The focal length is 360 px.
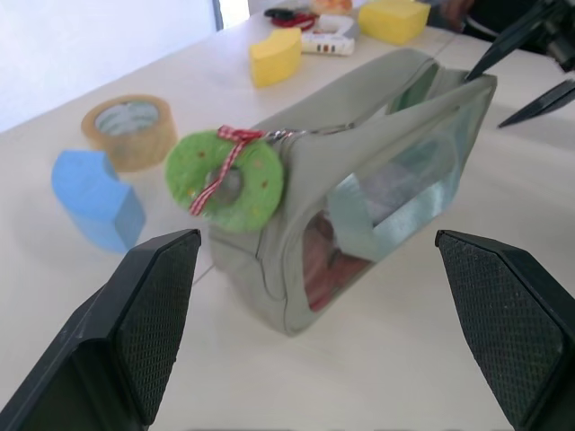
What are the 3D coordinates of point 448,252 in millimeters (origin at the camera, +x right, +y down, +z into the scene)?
(44, 9, 96)

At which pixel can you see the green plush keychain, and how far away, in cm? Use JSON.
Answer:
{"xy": [237, 179], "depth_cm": 20.8}

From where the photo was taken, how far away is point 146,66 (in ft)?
1.941

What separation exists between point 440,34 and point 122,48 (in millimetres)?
666

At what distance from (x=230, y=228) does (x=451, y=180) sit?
0.218 metres

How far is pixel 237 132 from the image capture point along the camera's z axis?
0.680 ft

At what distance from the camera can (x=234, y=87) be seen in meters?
0.549

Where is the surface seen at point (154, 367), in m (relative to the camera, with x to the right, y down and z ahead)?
(-0.026, 0.029, 0.069)

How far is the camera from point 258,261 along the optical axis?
23.3 cm

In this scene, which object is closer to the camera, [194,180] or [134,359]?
[134,359]

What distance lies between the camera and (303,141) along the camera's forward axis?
0.724ft

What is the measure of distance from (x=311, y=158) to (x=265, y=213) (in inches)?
1.72

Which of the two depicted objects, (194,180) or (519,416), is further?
(194,180)

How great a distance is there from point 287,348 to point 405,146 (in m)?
0.174

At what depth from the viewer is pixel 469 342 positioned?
0.085 meters

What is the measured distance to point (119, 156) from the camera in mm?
411

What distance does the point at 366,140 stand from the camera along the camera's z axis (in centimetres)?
21.9

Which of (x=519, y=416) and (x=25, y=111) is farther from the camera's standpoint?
(x=25, y=111)
